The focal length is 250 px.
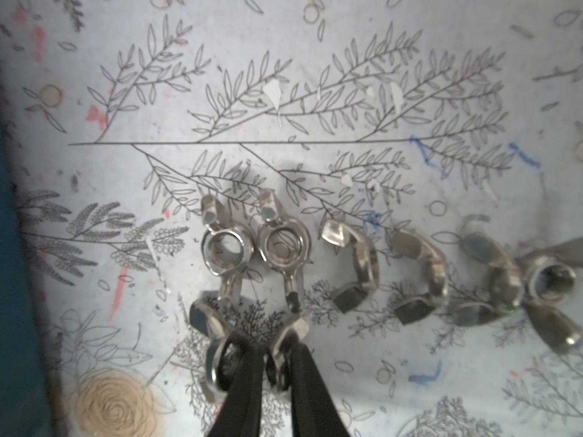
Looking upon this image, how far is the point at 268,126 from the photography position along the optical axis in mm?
93

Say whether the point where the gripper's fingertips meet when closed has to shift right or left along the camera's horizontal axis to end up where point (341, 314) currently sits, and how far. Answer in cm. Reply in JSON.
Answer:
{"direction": "right", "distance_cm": 2.5}

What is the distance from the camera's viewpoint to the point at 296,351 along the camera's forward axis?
8.8cm

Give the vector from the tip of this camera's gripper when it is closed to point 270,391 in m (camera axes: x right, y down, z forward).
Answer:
(-0.004, 0.018, 0.008)

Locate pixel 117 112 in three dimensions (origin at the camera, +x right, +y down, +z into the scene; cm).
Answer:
(-6.8, -3.9, 9.1)

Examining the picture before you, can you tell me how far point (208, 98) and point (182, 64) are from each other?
0.051 ft

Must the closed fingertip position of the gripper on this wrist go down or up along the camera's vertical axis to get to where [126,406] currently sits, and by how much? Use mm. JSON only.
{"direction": "down", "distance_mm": 26}

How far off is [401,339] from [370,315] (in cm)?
1.6

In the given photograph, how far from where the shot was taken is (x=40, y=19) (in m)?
0.087

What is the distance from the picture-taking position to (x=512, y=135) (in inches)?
3.77

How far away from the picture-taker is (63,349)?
100 mm

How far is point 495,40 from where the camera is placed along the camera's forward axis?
93 mm

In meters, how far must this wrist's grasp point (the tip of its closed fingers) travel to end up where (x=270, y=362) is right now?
0.003

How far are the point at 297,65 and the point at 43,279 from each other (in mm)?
132

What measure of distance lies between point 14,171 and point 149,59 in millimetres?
70

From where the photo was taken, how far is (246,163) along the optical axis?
94 millimetres

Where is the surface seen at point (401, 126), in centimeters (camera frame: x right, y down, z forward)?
(4.1, -3.2, 9.5)

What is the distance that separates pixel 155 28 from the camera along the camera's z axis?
0.089 metres

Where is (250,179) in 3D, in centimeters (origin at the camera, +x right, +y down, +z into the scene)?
(-1.6, -1.4, 9.5)

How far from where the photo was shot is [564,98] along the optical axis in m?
0.095

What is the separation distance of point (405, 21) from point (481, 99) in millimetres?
39
